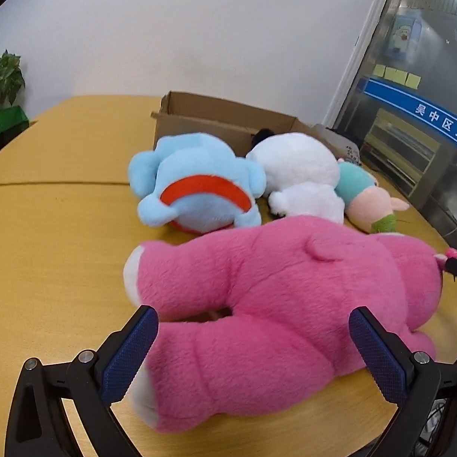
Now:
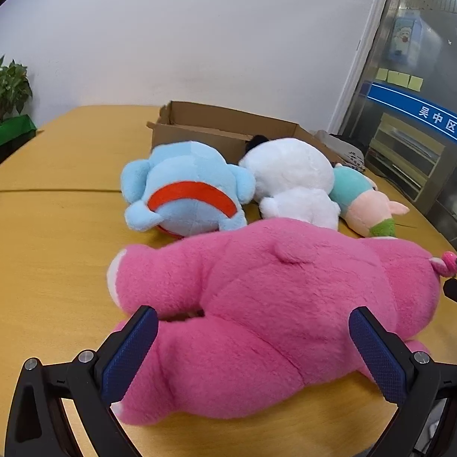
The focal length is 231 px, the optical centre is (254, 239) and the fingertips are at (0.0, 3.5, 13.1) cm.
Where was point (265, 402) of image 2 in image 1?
[303, 395]
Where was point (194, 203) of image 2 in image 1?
[210, 198]
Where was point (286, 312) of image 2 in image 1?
[326, 308]
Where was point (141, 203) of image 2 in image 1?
[154, 197]
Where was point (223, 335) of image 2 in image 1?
[261, 333]
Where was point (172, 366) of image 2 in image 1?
[213, 368]
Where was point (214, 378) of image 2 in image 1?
[257, 377]
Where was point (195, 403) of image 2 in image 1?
[237, 404]
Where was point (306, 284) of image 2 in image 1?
[342, 281]
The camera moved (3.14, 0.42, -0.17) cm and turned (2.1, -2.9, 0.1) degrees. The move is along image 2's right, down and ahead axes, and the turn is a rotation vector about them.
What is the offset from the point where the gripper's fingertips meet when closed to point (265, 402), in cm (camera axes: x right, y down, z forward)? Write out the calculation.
Match in image 1: (303, 395)
Lens distortion: too large to triangulate
Estimated depth ≈ 12.0 cm
Right of the camera ≈ 0.7 cm
Down from the camera ≈ 10.3 cm
Offset = (right, down, depth) - fingertips = (0.7, 10.3, 12.0) - (0.0, 3.5, 13.1) = (0.7, 6.8, -1.1) cm
Between the fingers? no
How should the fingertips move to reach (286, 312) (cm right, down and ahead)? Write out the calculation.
Match in image 1: (326, 308)
Lens distortion: small
With the camera's turn undone = (326, 308) rotated by (-2.1, 2.9, -0.1) degrees = (340, 318)
Shift in x = 340 - 286 = 54 px
Pixels from centre = 340 - 254 = 86 px
Depth = (focal length · move right - pixels from centre · move ahead) / shift = (231 · 3.14 - 86 · (-0.17)) / 54 = (725.34 - (-14.62)) / 54 = 739.96 / 54 = 13.7 cm
Right of the camera ≈ 2.0 cm
Down from the camera ≈ 4.5 cm
Offset = (right, down, depth) - fingertips = (2.0, 4.5, 13.7) - (0.0, 3.5, 13.1) = (2.0, 1.0, 0.6) cm
Between the fingers? maybe
